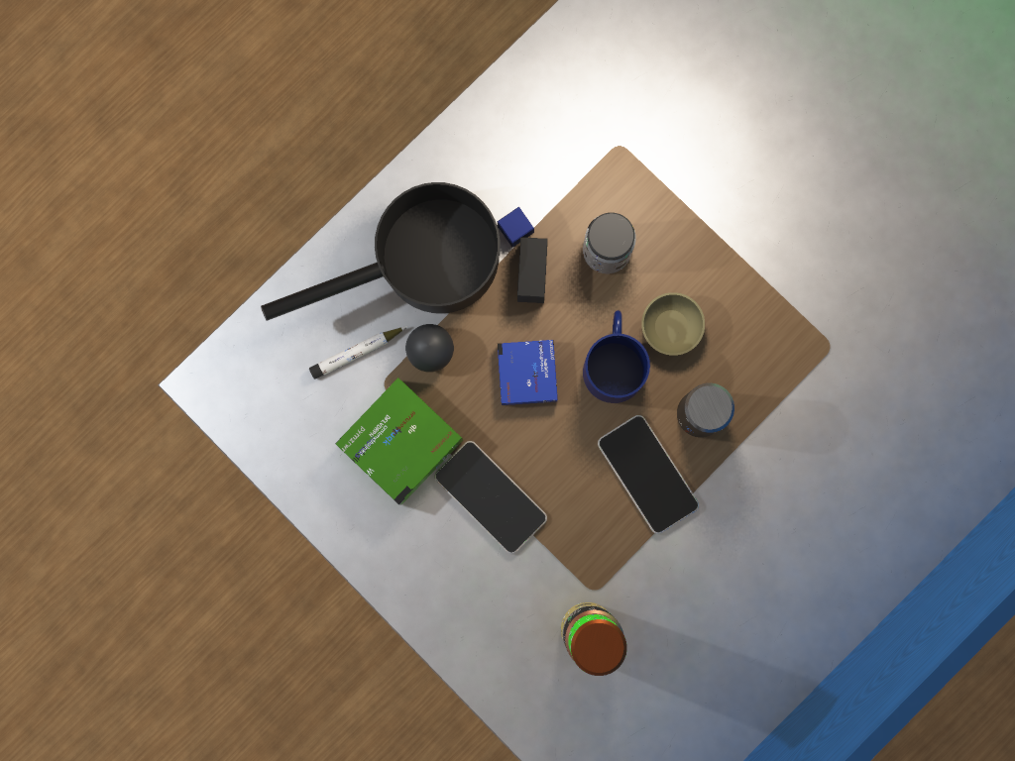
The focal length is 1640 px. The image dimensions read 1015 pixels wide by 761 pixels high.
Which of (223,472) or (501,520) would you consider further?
(223,472)

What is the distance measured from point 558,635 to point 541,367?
0.372m

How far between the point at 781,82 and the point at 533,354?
52.7 centimetres

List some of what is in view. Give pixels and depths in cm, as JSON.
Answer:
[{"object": "can", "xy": [706, 410], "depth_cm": 216.9}, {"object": "phone", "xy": [491, 496], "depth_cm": 227.5}]

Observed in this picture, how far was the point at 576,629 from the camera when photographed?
194.3 centimetres

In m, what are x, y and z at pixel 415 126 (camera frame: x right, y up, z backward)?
(-0.176, 0.489, -3.160)

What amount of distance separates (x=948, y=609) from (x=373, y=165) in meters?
1.552

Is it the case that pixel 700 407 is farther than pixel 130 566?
No

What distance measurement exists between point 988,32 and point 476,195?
2.544 feet

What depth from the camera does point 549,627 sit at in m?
2.268

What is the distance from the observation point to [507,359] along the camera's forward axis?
2.272 meters

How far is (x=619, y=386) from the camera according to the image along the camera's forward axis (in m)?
2.291

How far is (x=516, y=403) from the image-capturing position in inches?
89.85

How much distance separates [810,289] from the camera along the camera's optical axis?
2.307 meters

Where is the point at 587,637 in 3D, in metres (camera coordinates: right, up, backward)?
(0.094, -0.302, -1.928)

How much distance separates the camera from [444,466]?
89.74 inches

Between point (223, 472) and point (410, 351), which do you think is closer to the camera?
point (410, 351)

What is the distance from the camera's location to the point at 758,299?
230.4cm
